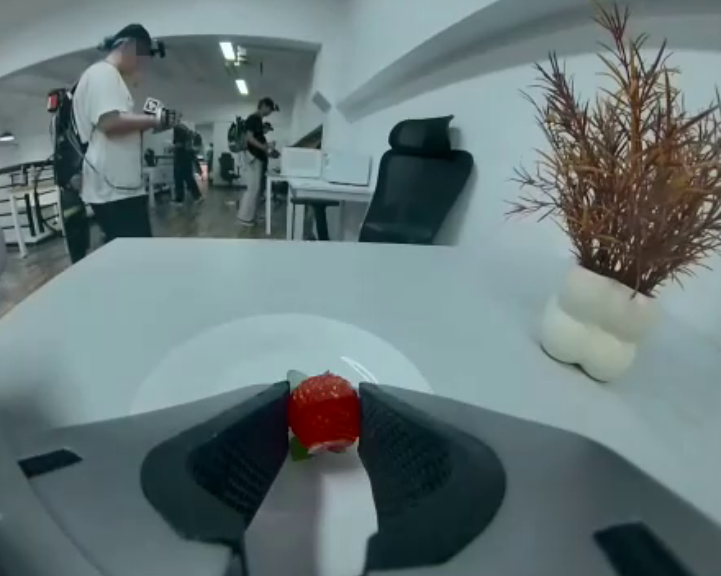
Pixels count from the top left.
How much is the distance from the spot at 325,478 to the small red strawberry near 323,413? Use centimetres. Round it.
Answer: Just about 3 centimetres.
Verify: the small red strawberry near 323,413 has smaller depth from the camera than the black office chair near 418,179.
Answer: yes
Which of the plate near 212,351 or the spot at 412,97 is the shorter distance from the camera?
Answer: The nearer one is the plate near 212,351.
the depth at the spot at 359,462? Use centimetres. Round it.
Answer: Depth: 10 centimetres.
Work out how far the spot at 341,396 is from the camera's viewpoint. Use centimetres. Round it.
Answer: The camera is 10 centimetres from the spot at 341,396.
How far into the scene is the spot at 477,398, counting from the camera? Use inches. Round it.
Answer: Looks like 6 inches.
